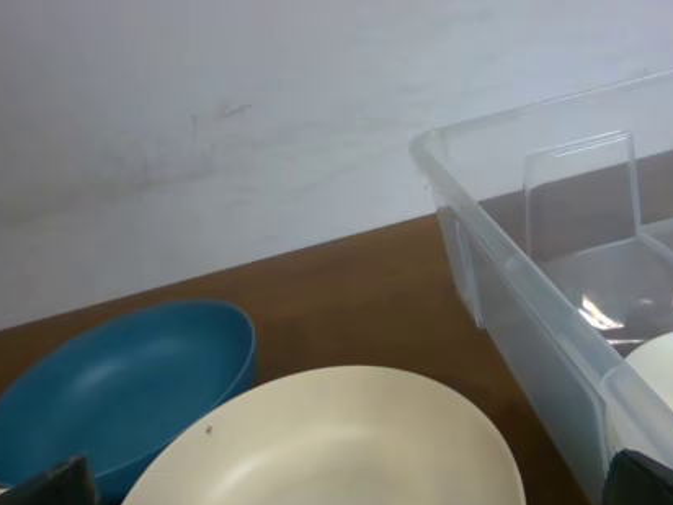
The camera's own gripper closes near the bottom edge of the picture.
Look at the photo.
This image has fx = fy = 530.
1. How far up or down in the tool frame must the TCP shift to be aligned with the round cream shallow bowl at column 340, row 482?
6.5 inches down.
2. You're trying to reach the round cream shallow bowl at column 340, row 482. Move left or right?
Left.
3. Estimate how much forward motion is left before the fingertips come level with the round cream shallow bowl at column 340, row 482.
6.4 inches.
